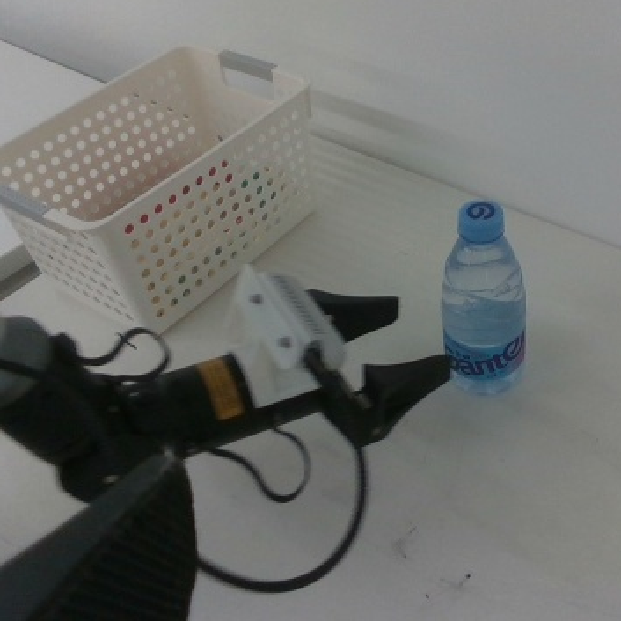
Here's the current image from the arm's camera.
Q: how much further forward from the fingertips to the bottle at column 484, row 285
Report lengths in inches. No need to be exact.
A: 17 in
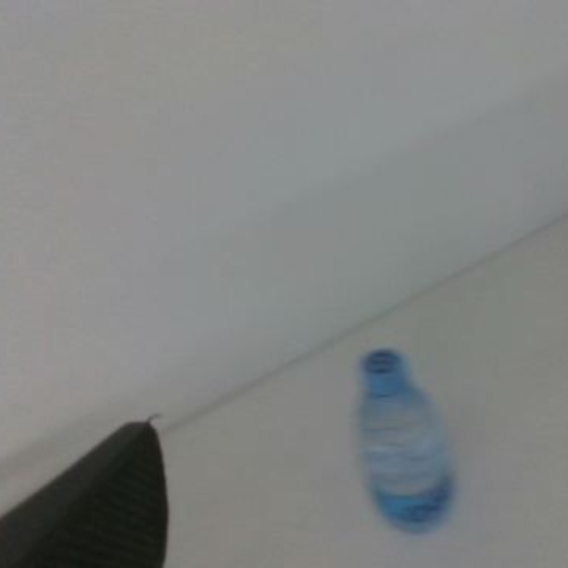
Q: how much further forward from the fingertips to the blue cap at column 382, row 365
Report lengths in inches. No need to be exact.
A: 12 in
